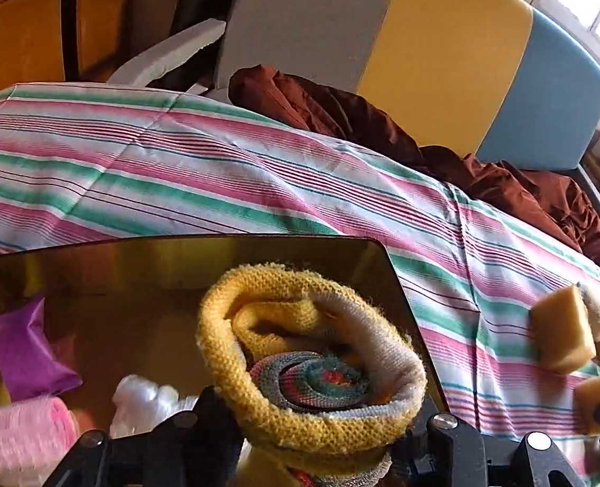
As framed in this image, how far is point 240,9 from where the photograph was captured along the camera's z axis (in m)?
0.686

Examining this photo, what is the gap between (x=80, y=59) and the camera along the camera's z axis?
0.716 metres

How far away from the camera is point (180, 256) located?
7.47 inches

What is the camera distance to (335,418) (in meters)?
0.067

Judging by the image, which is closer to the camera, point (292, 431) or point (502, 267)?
point (292, 431)

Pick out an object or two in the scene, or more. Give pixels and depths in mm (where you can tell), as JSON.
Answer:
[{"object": "gold-lined box", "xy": [169, 252], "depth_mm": 186}, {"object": "purple packet", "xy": [27, 353]}]

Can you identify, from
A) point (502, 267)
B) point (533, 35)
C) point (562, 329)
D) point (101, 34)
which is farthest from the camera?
point (101, 34)

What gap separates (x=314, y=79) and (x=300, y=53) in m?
0.081

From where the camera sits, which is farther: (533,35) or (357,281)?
(533,35)

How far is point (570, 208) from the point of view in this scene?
51.0cm

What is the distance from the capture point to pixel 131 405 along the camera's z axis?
0.421 ft

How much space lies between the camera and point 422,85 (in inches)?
29.34

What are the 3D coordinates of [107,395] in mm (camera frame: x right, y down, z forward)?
(-118, 88, 155)

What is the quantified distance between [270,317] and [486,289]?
0.271m

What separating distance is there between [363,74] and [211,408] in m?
0.858

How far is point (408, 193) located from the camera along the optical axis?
33.6cm

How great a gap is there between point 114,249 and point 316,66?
768mm

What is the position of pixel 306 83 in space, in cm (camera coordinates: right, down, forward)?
(0.9, -25.2, 46.7)
